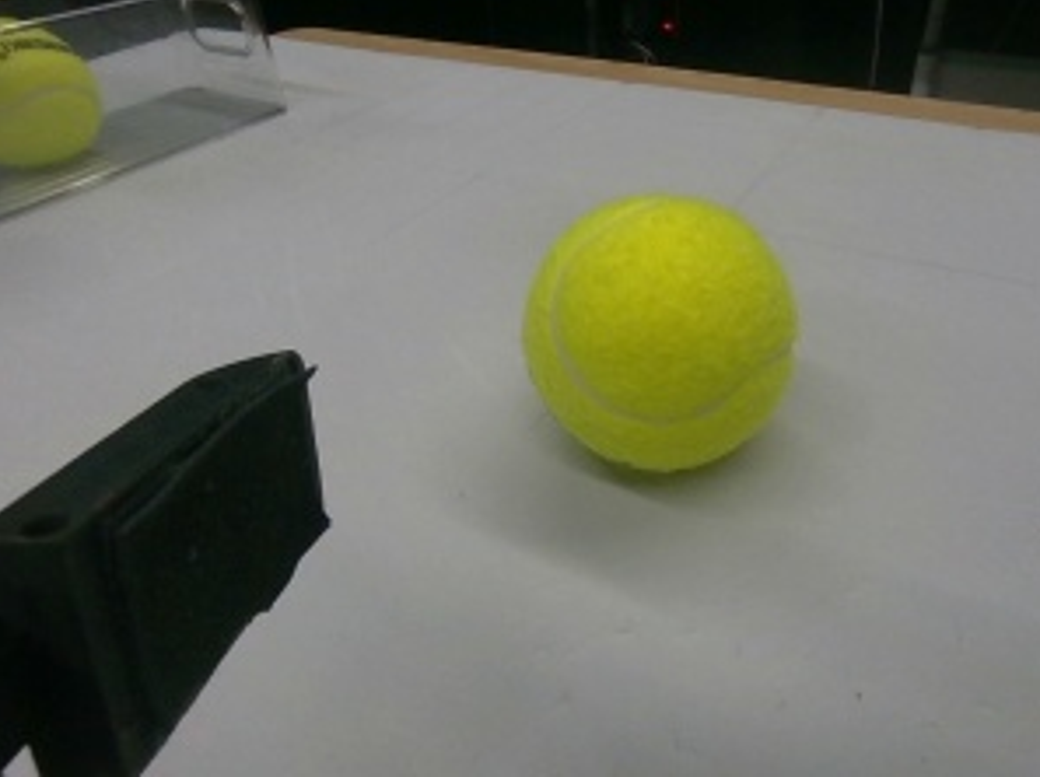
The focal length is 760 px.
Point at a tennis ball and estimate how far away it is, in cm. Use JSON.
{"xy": [660, 316], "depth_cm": 15.5}
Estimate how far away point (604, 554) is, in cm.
17.7
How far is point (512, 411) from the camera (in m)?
0.218
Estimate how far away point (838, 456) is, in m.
0.201
